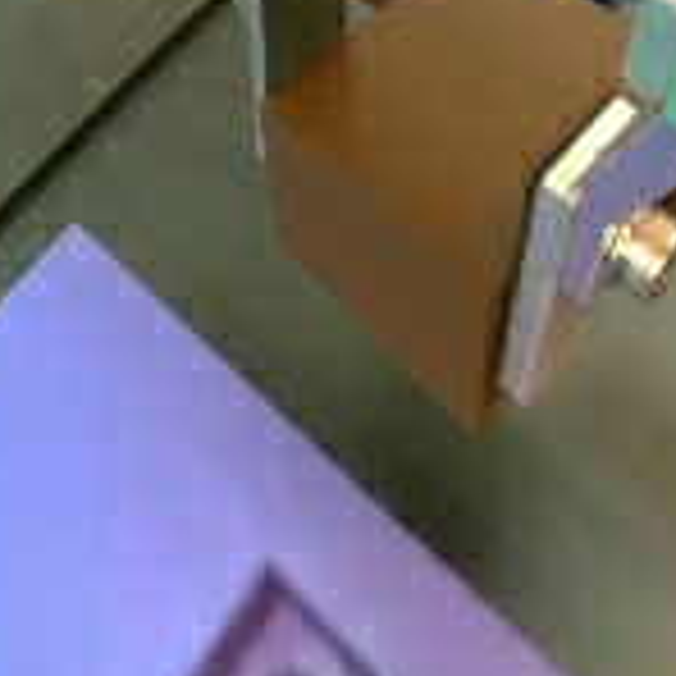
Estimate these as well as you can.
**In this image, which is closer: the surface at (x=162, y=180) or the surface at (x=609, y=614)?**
The surface at (x=609, y=614).

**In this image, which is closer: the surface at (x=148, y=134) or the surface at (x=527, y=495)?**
The surface at (x=527, y=495).

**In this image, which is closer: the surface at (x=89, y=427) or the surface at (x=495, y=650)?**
The surface at (x=495, y=650).

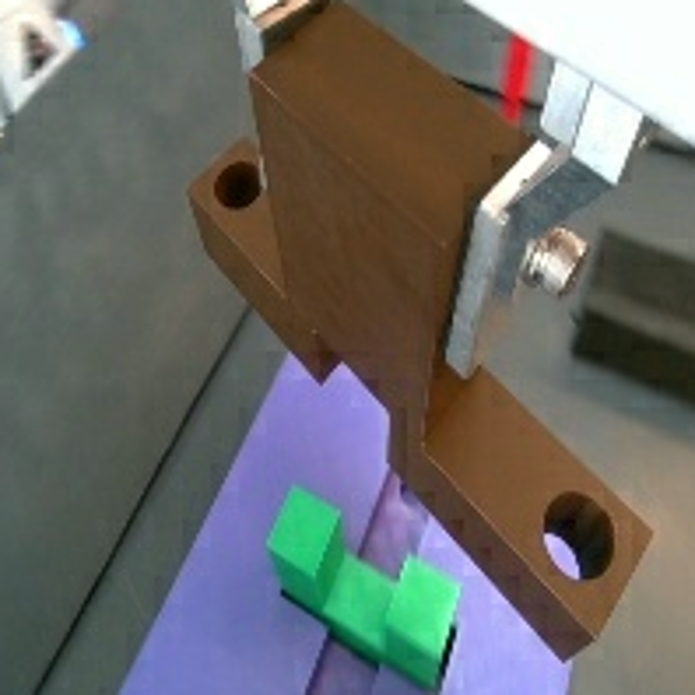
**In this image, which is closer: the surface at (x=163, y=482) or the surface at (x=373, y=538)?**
The surface at (x=373, y=538).

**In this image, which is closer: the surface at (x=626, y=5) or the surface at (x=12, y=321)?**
The surface at (x=626, y=5).

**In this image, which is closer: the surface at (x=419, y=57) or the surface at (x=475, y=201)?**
The surface at (x=475, y=201).

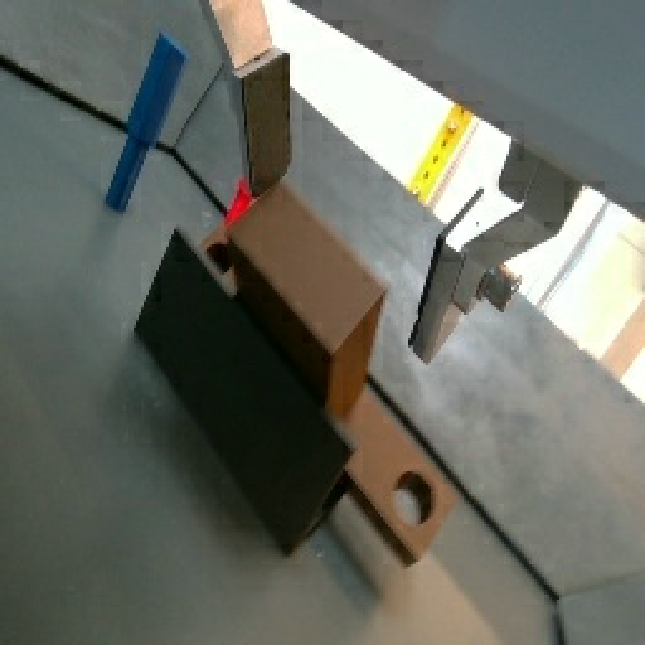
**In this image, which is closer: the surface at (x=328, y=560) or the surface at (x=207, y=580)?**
The surface at (x=207, y=580).

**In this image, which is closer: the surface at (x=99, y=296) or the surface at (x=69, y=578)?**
The surface at (x=69, y=578).

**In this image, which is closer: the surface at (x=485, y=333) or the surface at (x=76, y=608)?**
The surface at (x=76, y=608).

